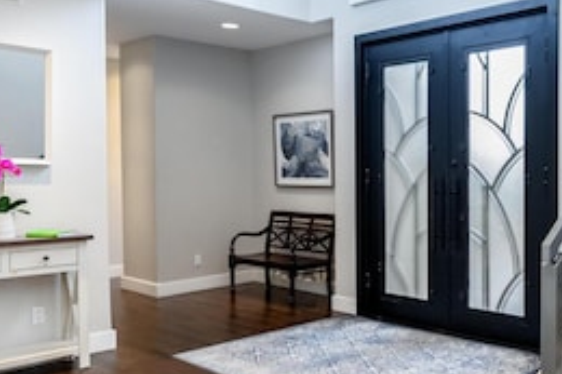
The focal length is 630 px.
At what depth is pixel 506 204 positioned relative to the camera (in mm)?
4310

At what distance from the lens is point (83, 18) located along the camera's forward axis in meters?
4.78

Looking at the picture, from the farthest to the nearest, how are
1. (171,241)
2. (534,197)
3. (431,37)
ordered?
(171,241), (431,37), (534,197)

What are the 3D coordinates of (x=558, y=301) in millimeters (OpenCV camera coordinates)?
(1117, 467, 2353)

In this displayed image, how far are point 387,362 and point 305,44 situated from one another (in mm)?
3779

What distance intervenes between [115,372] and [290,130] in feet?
10.9

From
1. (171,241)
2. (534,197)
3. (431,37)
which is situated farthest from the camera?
(171,241)

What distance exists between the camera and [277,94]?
7.12 meters

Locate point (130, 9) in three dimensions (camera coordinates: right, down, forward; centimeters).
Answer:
(-120, -150, 582)

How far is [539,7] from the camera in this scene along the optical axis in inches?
159

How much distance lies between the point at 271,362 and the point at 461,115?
2.24m

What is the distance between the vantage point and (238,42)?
702cm

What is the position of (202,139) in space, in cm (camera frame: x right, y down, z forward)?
(-78, -51, 718)

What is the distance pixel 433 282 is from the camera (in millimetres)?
4834

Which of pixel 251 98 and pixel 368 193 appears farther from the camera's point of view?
pixel 251 98

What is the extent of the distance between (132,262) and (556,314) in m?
5.63

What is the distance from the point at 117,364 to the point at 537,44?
3552 mm

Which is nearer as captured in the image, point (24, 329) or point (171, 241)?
point (24, 329)

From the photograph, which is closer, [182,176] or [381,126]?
[381,126]

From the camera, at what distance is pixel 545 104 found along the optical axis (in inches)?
158

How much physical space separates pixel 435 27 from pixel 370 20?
751 mm

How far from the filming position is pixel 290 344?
15.1 ft

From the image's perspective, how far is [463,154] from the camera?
15.0 feet
